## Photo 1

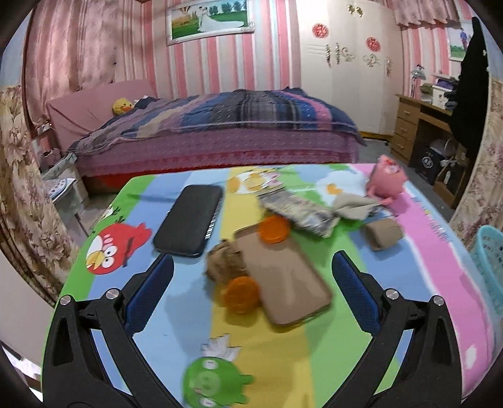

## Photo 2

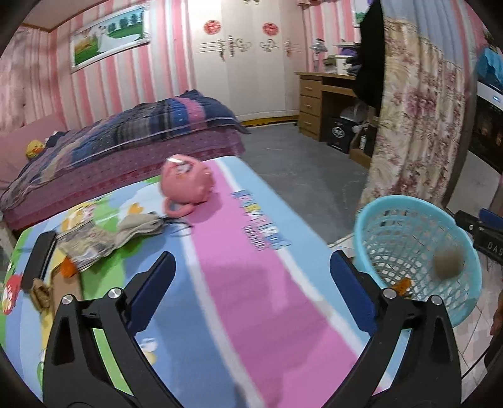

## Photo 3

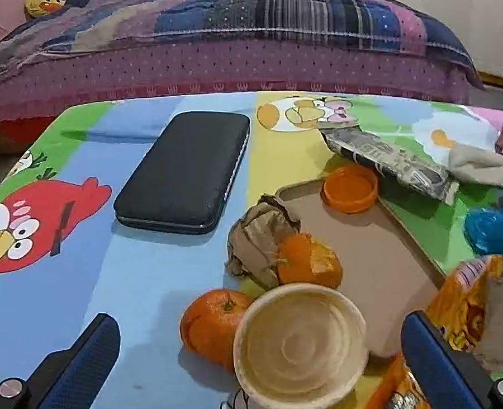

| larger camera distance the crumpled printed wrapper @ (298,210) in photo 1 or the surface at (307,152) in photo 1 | surface at (307,152) in photo 1 |
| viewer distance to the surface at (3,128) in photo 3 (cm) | 120 |
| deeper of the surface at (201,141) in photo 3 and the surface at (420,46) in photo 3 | surface at (420,46) in photo 3 |
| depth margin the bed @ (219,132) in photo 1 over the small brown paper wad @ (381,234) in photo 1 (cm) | 78 |
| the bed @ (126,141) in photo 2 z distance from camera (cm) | 83 |
